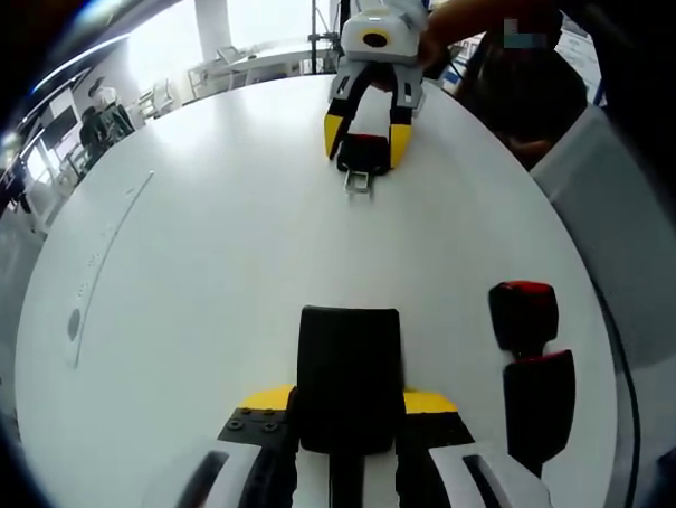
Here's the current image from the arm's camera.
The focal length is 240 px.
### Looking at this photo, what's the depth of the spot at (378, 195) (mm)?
about 210 millimetres

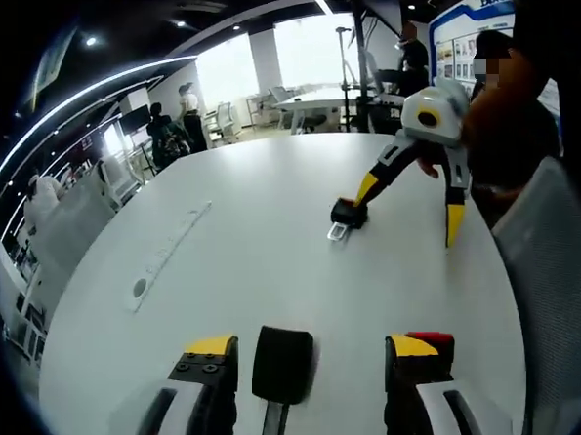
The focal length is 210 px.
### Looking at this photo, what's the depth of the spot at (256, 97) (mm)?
about 3657 millimetres

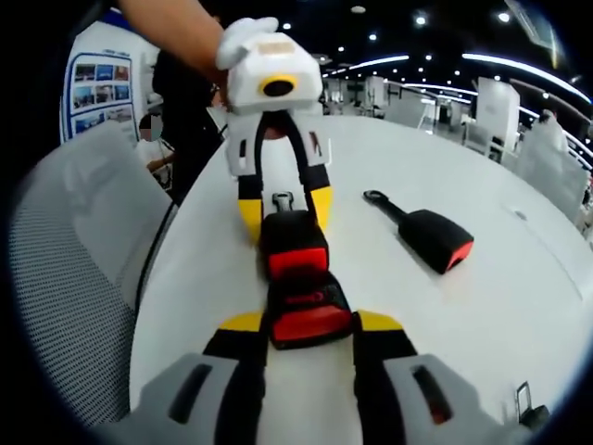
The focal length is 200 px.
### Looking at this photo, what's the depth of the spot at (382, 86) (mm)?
about 4427 millimetres

